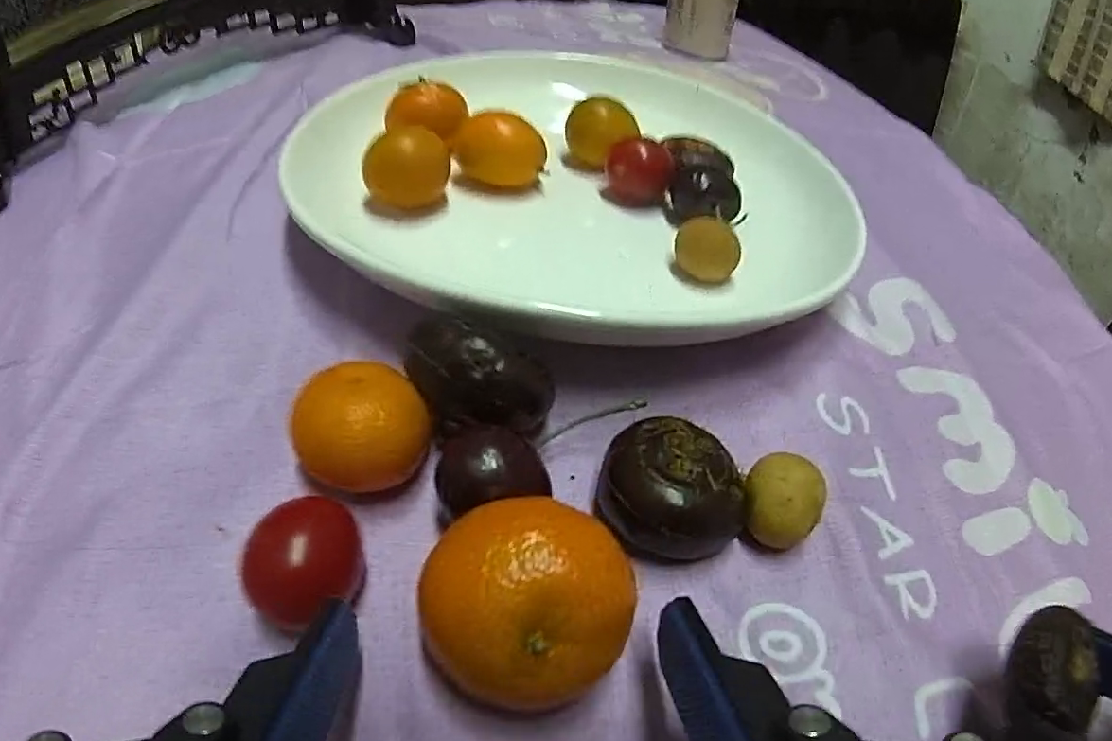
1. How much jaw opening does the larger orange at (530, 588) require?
4.3 cm wide.
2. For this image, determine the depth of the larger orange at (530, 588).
It's 10.4 cm away.
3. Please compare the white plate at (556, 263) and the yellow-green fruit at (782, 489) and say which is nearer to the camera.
It looks like the yellow-green fruit is nearer.
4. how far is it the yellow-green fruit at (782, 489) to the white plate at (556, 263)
Somewhere around 12.0 cm.
